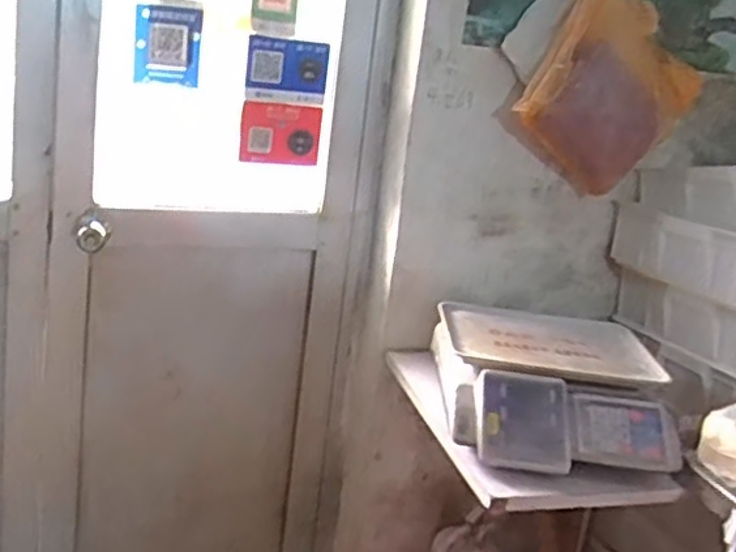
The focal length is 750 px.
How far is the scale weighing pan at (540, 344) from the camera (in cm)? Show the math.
Opposite edges: (448, 337), (660, 364)
Actual size ≈ 35.5 cm
Size in pixels = sqrt((660 - 448)^2 + (364 - 337)^2) = 214 px
Depth = focal length * actual size / size in pixels = 750 * 35.5 / 214 = 124.4 cm
